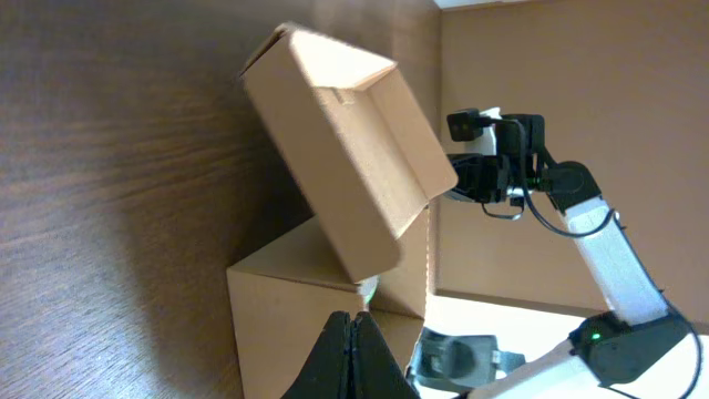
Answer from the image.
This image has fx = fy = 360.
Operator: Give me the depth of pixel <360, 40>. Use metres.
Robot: Somewhere near 0.438 metres.
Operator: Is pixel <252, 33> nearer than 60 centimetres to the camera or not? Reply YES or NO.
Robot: YES
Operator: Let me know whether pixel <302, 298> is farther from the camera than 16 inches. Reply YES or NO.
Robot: NO
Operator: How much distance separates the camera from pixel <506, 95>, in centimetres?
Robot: 92.5 centimetres or so.
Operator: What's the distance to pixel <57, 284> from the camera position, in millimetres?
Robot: 151 millimetres from the camera.
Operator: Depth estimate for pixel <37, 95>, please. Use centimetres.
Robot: Depth: 14.1 centimetres.
